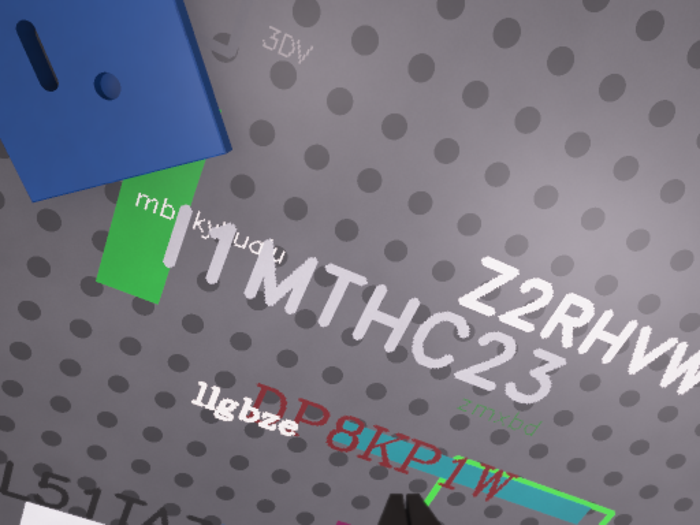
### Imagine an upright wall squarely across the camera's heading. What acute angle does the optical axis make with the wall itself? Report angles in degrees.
22

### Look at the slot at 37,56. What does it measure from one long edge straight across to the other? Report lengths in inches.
0.2

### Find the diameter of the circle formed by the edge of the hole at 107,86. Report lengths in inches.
0.3

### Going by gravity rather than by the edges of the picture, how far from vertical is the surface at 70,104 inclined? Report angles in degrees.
90

